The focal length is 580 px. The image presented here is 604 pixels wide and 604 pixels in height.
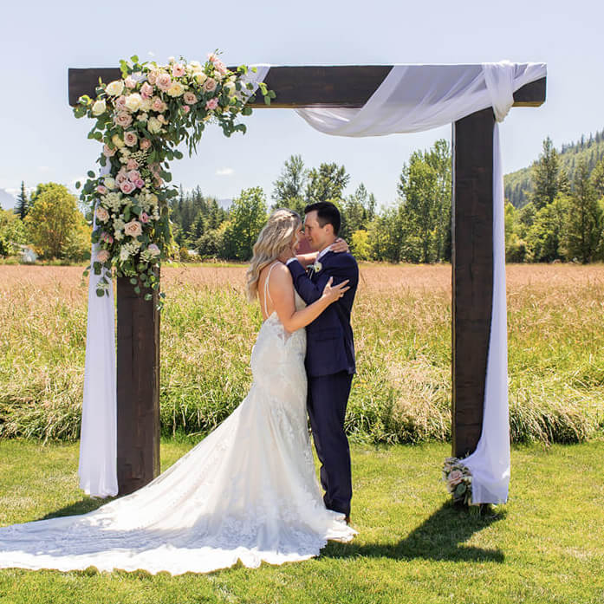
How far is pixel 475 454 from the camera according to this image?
3.69 meters

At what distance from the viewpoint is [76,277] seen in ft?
32.5

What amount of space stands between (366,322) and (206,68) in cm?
413

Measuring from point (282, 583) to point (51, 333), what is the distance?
4.69 metres

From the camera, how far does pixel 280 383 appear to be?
3.43 metres

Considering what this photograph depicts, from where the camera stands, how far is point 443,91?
12.0 feet

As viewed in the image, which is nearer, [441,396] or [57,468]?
[57,468]

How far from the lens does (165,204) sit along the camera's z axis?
12.4ft

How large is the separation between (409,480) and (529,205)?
50.0 meters

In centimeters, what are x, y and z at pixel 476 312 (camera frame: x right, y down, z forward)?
(111, 7, 373)

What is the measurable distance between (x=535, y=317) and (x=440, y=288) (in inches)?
69.2

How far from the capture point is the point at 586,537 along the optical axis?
137 inches

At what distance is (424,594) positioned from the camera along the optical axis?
2.77 metres

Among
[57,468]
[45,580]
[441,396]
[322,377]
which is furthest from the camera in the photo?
[441,396]

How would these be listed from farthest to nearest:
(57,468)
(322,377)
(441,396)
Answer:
(441,396)
(57,468)
(322,377)

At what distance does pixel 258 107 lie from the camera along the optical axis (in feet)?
12.3

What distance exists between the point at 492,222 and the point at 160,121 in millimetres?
2158

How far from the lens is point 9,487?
13.8 ft

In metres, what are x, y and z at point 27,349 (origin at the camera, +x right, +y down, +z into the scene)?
(-2.99, 0.52, 6.36)

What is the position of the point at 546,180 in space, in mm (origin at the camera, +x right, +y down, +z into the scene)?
(19412, -9637, 46438)

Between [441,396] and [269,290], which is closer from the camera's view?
[269,290]

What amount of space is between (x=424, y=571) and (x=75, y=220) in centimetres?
3800
